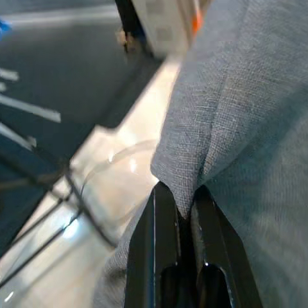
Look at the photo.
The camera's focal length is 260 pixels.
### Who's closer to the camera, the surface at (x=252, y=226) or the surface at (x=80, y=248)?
the surface at (x=252, y=226)

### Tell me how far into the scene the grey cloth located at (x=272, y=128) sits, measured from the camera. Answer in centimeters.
10.3 cm

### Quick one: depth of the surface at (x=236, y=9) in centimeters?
10.4 cm

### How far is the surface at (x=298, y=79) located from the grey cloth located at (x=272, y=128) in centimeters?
2.3 cm

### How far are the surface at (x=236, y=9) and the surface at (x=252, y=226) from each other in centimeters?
8.9 cm

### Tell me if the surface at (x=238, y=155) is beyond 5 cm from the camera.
yes

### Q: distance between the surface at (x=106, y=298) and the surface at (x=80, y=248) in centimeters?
94.6 cm

